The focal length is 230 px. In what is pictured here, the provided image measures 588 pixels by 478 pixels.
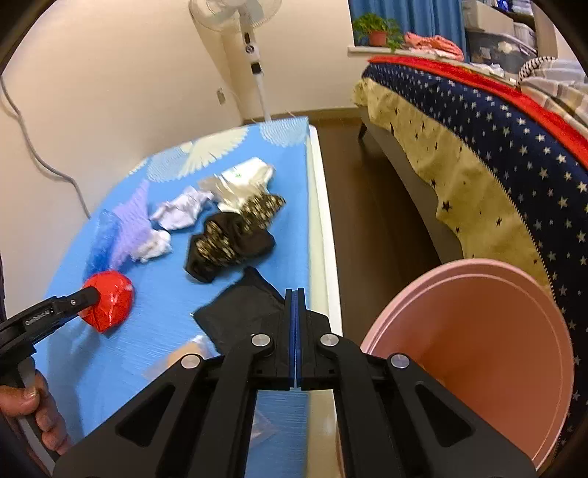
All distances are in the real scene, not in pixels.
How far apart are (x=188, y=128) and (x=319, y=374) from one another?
922 mm

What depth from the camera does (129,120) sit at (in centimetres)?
42.2

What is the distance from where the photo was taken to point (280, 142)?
0.363 meters

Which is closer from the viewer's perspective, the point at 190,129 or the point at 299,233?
the point at 299,233

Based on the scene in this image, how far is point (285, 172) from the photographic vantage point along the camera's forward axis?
0.284m

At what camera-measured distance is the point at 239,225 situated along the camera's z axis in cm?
18.5

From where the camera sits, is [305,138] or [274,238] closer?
[274,238]

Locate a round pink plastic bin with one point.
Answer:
[478,353]

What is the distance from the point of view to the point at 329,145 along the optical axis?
1101 mm

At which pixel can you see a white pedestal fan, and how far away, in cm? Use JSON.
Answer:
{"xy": [254, 63], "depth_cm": 88.6}

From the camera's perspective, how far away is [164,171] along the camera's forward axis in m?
0.398

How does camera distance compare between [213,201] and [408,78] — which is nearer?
[213,201]

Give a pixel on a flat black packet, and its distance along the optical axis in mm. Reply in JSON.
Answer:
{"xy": [243, 313], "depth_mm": 168}

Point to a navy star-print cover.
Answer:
(515,140)

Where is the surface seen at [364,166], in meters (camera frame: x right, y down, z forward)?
(0.313, -0.335, 0.935)

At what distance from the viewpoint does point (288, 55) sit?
998mm

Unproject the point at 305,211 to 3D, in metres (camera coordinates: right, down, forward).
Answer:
(0.011, -0.030, 0.223)

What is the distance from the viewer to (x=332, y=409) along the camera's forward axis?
11.0 centimetres

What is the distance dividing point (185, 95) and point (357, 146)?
84.9 cm

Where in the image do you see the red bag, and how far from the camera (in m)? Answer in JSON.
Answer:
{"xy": [108, 303], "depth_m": 0.165}

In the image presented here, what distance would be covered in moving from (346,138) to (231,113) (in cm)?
68.6
